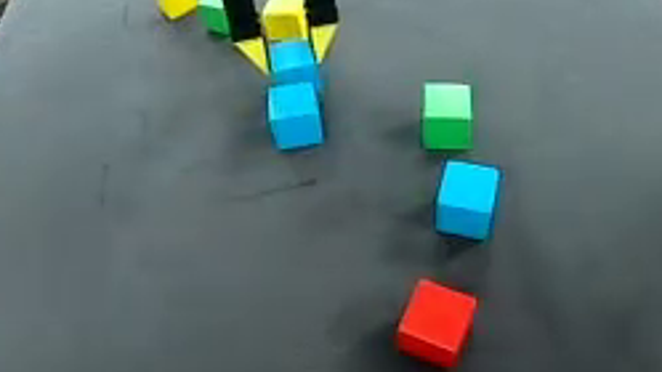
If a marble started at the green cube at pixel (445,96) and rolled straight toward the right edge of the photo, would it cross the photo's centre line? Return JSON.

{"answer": "no"}

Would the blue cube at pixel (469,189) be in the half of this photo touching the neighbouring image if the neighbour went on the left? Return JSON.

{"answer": "no"}

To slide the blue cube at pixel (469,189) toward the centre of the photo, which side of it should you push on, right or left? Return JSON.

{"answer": "right"}

